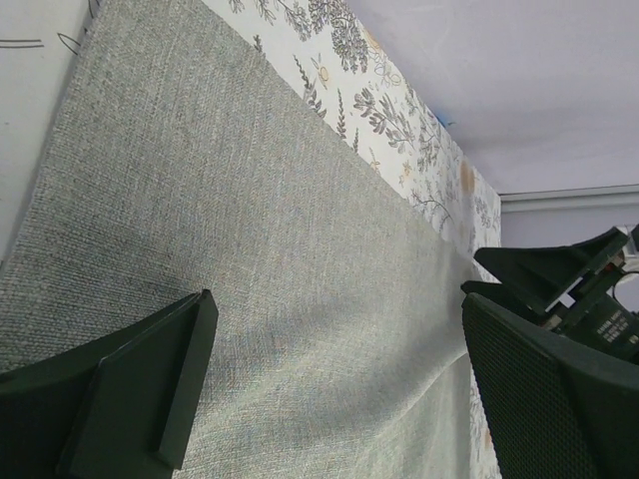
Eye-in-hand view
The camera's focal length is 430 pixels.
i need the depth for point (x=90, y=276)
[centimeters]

Around 12.2 cm.

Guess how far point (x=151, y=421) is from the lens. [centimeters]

Roughly 10.2 cm from the viewpoint.

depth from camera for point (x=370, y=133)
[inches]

I'd estimate 11.1 in.

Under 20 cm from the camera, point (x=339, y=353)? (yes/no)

no

